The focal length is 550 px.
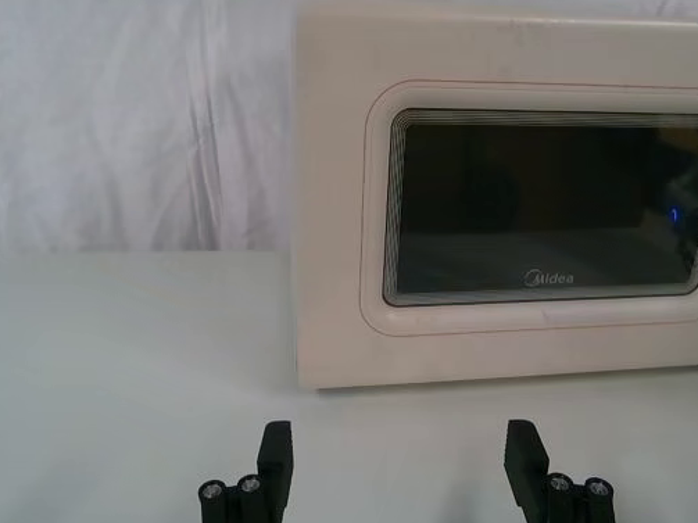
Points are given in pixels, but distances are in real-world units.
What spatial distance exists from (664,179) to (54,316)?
496 mm

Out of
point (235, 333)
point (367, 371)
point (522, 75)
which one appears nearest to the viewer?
point (522, 75)

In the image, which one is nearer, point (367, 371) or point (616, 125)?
point (616, 125)

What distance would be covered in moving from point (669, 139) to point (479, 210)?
0.419 ft

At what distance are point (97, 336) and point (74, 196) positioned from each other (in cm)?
28.3

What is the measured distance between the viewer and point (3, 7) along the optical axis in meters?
0.597

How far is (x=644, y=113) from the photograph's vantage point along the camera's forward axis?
321 millimetres

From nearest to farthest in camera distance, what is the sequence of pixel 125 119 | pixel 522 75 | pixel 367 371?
pixel 522 75, pixel 367 371, pixel 125 119

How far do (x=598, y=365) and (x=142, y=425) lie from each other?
32.0 centimetres

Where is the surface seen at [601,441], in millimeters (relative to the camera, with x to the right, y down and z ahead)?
(162, 116, 347)

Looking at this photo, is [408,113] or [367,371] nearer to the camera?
[408,113]

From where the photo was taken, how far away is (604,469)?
326mm

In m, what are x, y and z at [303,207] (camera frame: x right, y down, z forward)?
(-0.026, -0.031, 0.316)

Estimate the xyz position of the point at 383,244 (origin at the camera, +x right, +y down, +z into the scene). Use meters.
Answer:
(0.021, -0.010, 0.335)

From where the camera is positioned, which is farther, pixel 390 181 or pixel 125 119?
pixel 125 119

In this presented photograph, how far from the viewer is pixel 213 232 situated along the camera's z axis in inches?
27.90

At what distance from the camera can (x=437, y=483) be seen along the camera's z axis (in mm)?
319

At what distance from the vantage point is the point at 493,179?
33.1 centimetres

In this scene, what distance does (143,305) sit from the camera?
0.514 meters

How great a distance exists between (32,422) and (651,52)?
448mm

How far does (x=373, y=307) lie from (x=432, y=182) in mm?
87

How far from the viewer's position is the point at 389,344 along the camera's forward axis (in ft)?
1.191

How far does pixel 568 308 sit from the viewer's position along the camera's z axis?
37.3 cm
